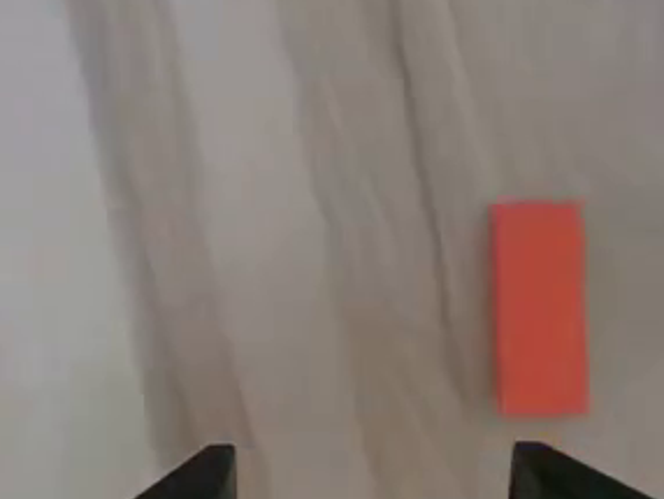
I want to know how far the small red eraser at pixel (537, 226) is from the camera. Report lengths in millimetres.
Its depth is about 168 mm.
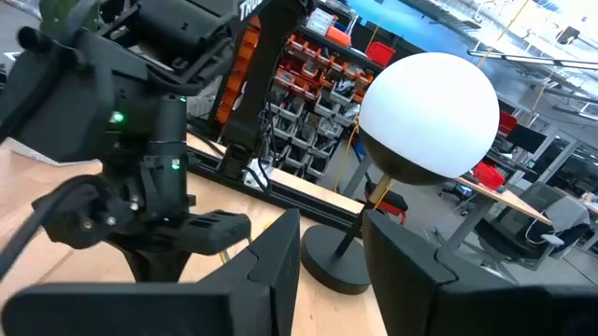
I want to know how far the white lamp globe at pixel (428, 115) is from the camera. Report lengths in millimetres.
Its depth is about 398 mm.
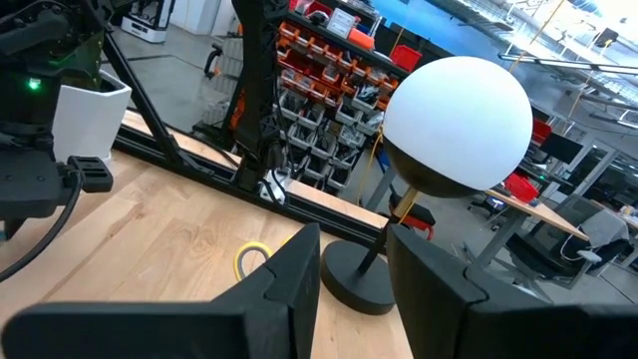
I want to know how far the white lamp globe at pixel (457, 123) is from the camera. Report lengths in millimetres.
Its depth is about 398 mm.
